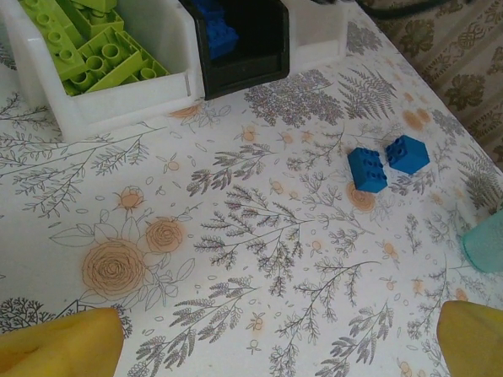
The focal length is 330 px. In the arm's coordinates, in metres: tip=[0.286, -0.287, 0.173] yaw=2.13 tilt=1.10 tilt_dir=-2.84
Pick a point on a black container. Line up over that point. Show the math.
Black container: at (257, 61)
Spot straight below the gripper: (172, 375)
Error right in the picture ≈ 0.030 m
Error up in the picture ≈ 0.280 m
Picture right, in the arm's axes = (cos(yaw), sin(yaw)) = (cos(2.13), sin(2.13)) = (-0.531, 0.848)
Picture up, in the arm's axes = (-sin(yaw), cos(yaw)) = (-0.848, -0.531)
Move = error right * picture right + error up * picture up = 0.030 * (-0.531, 0.848) + 0.280 * (-0.848, -0.531) = (-0.253, -0.123) m
Target = tip + move = (0.286, -0.287) + (-0.253, -0.123) = (0.033, -0.410) m
Length of the move = sqrt((-0.253)^2 + (-0.123)^2) = 0.281 m
Lined up before moving (within 0.02 m)? 0.281 >= 0.02, so no
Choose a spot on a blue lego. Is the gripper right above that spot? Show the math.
Blue lego: at (365, 162)
Spot straight below the gripper: (172, 375)
Error right in the picture ≈ 0.174 m
Error up in the picture ≈ 0.218 m
Picture right, in the arm's axes = (cos(yaw), sin(yaw)) = (cos(2.13), sin(2.13)) = (-0.531, 0.848)
Picture up, in the arm's axes = (-sin(yaw), cos(yaw)) = (-0.848, -0.531)
Move = error right * picture right + error up * picture up = 0.174 * (-0.531, 0.848) + 0.218 * (-0.848, -0.531) = (-0.277, 0.032) m
Target = tip + move = (0.286, -0.287) + (-0.277, 0.032) = (0.009, -0.255) m
Length of the move = sqrt((-0.277)^2 + 0.032^2) = 0.279 m
Lined up (within 0.02 m)? 0.279 >= 0.02, so no
